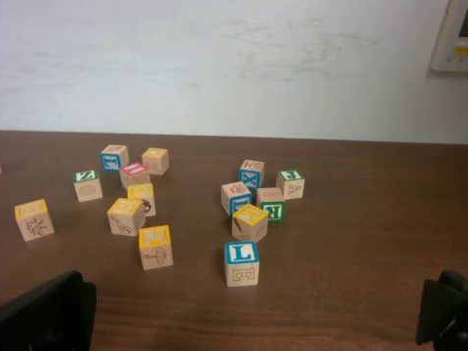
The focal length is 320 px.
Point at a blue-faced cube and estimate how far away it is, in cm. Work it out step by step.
Pixel: (251, 170)
Edge pixels: (239, 172), (262, 176)
Span in the image = √((262 - 239)² + (176 - 172)²) = 23 px
Real span ≈ 3.4 cm
Depth = focal length × real span / span in the image = 320 × 3.4 / 23 = 47.3 cm
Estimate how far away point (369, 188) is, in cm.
48.1
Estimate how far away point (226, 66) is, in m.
0.580
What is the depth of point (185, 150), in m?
0.583
